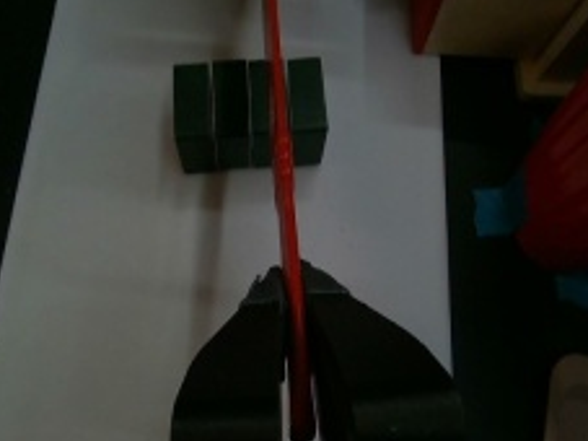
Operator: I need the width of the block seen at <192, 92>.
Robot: Around 0.021 meters
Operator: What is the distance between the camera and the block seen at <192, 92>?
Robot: Around 0.239 meters
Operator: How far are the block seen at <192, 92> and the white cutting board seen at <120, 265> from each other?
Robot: Around 0.094 meters
